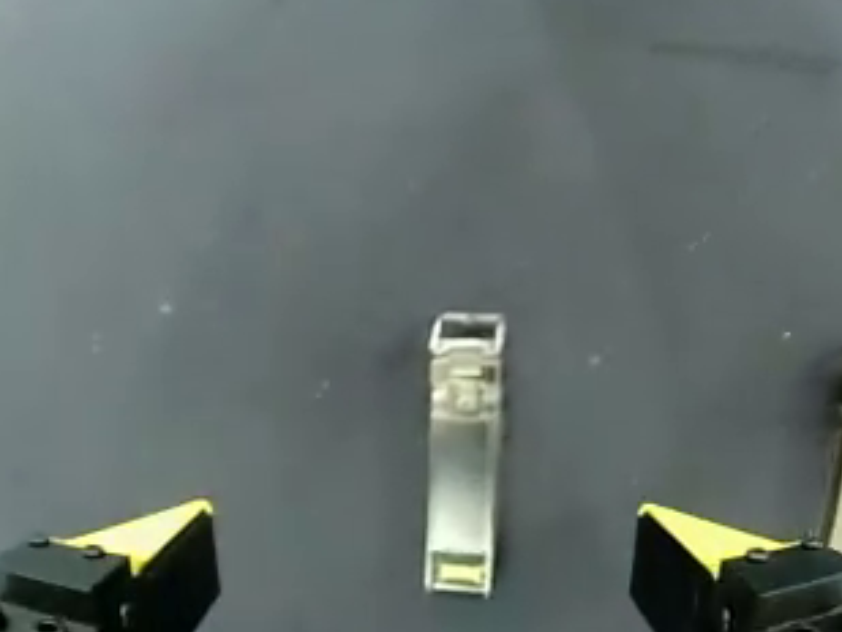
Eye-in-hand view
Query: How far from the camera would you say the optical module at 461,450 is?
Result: Depth: 11.9cm.
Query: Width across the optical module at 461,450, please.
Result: I'd estimate 1.5cm.
